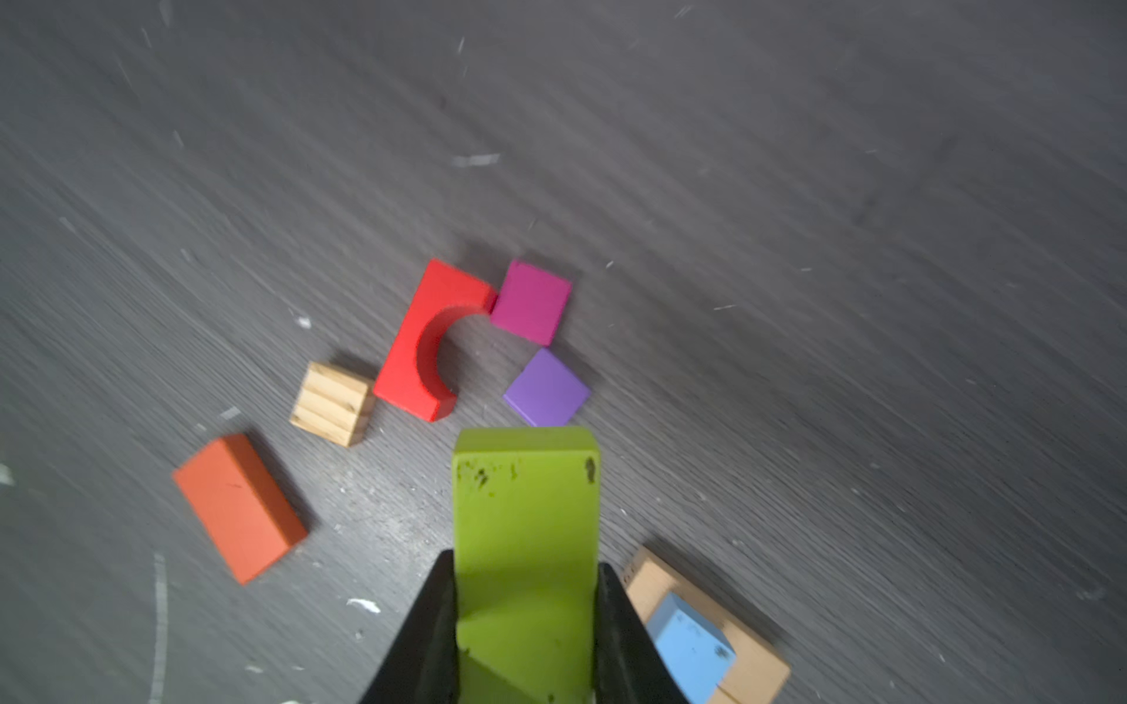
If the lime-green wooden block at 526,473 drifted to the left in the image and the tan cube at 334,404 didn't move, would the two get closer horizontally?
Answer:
yes
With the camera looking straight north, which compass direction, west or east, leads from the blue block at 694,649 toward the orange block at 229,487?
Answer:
west
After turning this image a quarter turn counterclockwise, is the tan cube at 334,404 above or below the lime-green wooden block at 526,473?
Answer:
below
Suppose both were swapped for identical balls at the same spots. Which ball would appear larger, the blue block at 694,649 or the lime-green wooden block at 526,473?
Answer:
the lime-green wooden block
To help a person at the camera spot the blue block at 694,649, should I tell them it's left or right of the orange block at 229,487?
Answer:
right
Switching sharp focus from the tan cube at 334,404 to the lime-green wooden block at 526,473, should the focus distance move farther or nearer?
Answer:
nearer
